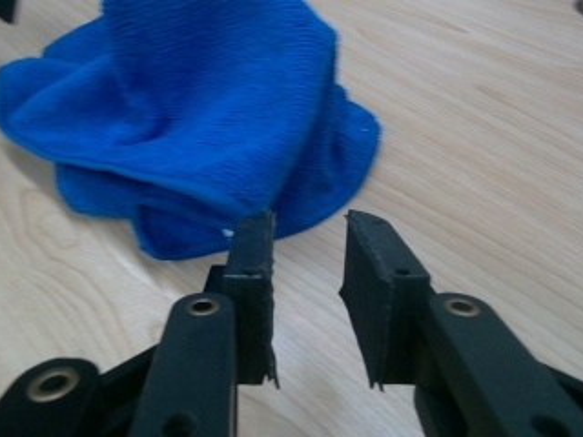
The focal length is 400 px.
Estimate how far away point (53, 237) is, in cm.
17.0
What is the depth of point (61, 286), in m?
0.156
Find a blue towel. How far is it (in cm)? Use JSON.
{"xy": [186, 113], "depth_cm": 16.4}
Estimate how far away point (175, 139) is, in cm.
16.0
